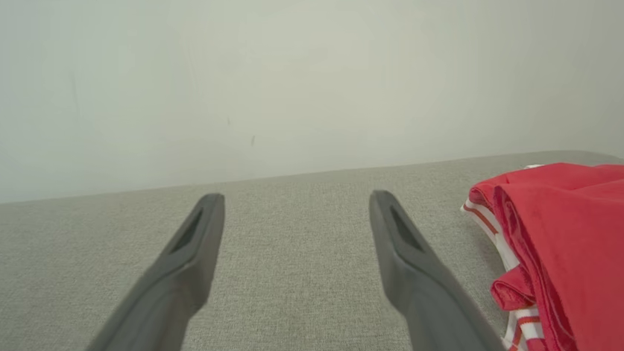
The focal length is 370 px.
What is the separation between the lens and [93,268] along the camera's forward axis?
1.035ft

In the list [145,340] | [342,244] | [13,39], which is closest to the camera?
[145,340]

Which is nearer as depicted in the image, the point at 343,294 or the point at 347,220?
the point at 343,294

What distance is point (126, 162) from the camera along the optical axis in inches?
25.91

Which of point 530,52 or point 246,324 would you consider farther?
point 530,52

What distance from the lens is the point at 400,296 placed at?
3.34 inches

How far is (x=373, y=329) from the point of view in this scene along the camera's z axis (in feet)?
0.764

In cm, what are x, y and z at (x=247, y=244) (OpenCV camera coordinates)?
(-6.0, 6.3, 32.8)

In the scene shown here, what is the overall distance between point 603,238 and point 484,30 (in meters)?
0.452

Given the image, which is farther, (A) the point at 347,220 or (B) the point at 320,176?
(B) the point at 320,176

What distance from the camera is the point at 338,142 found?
0.641m

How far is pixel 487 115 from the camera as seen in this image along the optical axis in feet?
2.028

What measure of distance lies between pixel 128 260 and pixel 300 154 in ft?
1.239

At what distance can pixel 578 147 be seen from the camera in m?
0.634

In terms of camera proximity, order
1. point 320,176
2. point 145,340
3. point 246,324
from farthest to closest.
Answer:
point 320,176 > point 246,324 > point 145,340

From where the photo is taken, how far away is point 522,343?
20.4cm

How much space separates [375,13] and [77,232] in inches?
19.46

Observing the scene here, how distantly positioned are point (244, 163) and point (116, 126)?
0.228 metres

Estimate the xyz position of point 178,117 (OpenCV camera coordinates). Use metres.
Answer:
(-0.231, -0.100, 0.625)

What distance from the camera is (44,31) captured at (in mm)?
565

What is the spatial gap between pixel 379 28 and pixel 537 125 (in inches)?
12.51

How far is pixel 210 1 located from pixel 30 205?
377mm

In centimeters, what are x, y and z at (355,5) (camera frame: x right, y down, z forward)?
(6.3, -25.3, 55.3)
